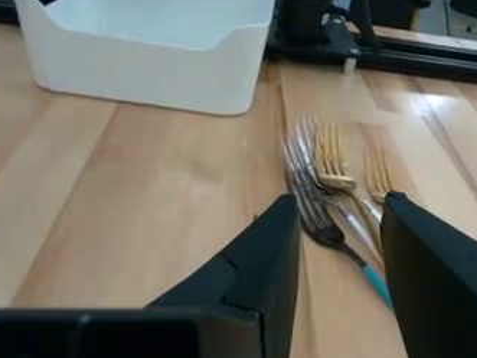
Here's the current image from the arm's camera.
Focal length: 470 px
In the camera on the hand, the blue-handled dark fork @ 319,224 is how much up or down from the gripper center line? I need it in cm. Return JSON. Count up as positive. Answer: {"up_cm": -9.8}
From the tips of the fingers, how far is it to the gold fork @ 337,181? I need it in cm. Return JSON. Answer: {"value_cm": 21.6}
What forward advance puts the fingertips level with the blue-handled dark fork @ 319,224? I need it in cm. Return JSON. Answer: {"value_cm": 15.3}
